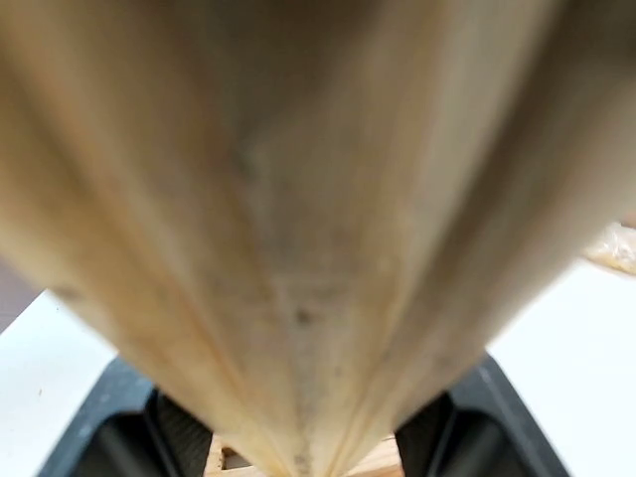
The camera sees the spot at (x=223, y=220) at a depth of 2 inches.
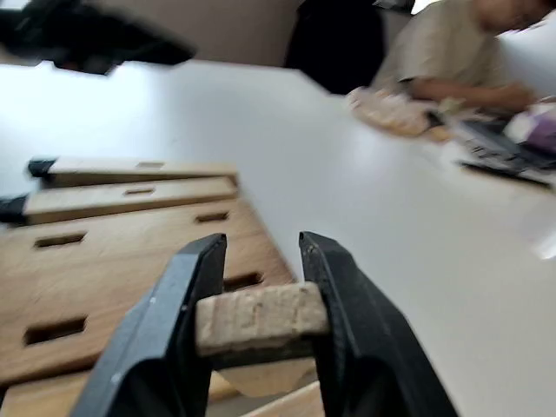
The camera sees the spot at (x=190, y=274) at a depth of 3 inches.
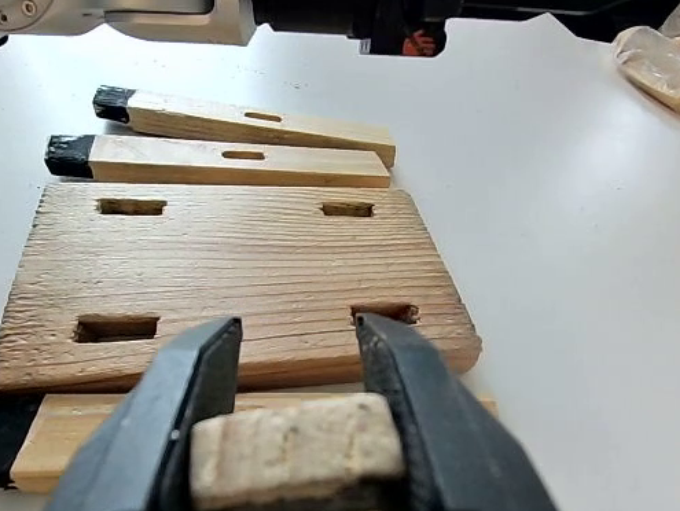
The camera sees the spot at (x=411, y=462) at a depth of 2 inches.
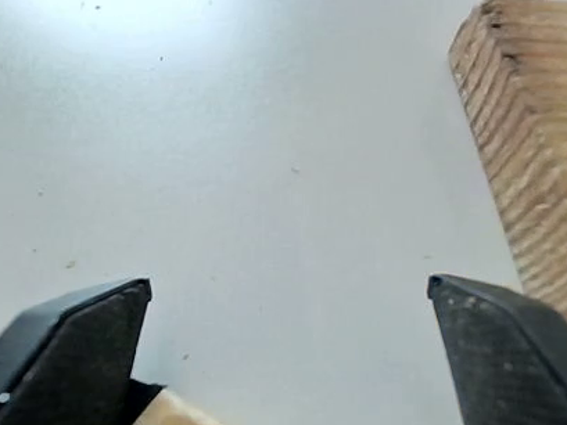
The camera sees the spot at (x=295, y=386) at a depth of 4 inches.
